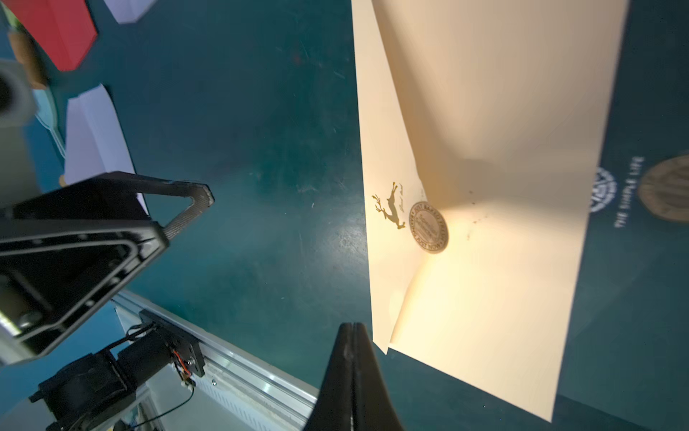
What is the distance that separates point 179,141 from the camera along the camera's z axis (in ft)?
0.83

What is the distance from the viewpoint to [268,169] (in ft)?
0.66

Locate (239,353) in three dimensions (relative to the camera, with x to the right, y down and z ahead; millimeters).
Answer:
(-143, 191, 326)

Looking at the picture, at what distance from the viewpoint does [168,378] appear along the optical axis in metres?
0.52

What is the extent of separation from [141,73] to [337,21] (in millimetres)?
243

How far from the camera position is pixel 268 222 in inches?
8.63

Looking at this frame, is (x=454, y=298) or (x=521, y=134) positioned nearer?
(x=521, y=134)

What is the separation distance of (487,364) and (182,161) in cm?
31.9

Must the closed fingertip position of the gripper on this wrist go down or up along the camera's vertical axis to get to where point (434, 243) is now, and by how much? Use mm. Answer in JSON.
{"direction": "up", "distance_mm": 27}

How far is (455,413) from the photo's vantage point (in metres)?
0.17

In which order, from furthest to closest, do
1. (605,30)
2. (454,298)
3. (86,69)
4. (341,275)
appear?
(86,69), (341,275), (454,298), (605,30)

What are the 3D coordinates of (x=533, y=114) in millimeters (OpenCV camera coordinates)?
(84, -36, 108)

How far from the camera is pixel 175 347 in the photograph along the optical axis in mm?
417

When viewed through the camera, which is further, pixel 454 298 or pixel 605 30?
pixel 454 298

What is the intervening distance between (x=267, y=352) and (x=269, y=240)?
0.15 meters

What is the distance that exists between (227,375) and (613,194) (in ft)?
1.51

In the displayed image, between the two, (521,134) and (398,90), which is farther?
(398,90)

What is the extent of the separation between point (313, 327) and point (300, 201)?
0.381ft

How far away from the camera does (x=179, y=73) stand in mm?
224

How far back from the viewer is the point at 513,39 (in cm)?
10.5

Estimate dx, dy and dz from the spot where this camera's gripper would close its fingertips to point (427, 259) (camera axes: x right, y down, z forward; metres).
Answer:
(0.051, -0.017, 0.056)

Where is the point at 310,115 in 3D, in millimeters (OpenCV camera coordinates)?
(-24, -55, 166)

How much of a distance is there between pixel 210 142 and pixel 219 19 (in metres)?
0.09

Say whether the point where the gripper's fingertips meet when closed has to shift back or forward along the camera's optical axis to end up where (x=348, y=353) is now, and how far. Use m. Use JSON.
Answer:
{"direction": "back", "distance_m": 0.018}

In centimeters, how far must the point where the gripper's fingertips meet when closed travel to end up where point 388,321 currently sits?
9.7

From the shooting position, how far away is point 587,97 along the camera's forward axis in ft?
0.32

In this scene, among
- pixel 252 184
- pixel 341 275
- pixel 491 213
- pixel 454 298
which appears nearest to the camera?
pixel 491 213
